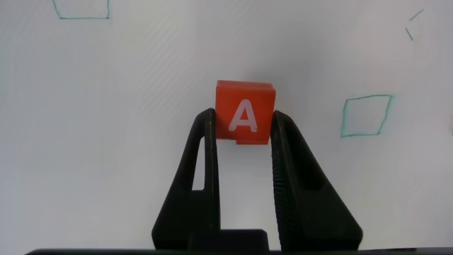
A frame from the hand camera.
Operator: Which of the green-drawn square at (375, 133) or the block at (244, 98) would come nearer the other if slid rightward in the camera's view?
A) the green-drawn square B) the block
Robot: B) the block
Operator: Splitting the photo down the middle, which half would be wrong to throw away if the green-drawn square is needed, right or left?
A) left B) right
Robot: B) right
